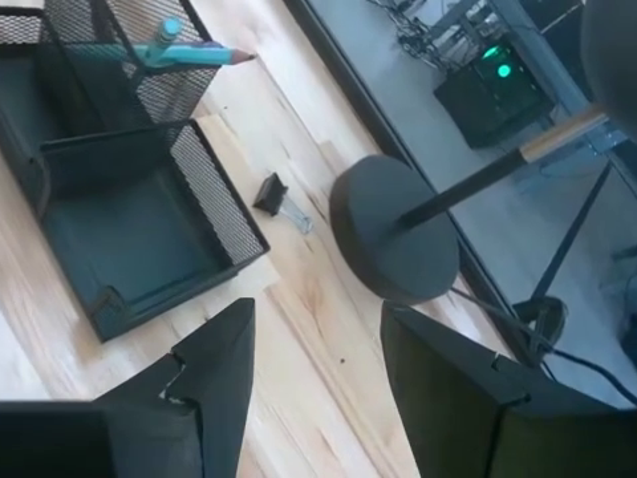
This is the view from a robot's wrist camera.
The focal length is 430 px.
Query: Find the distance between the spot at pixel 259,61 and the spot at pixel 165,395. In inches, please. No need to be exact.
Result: 17
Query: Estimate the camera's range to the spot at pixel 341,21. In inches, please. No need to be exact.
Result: 96
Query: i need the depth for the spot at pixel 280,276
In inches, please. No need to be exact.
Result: 13
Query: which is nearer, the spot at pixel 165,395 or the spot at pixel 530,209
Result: spot at pixel 165,395
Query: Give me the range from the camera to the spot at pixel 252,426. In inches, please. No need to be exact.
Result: 11
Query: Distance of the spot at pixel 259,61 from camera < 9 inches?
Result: no
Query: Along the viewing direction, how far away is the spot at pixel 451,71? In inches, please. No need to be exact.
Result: 114
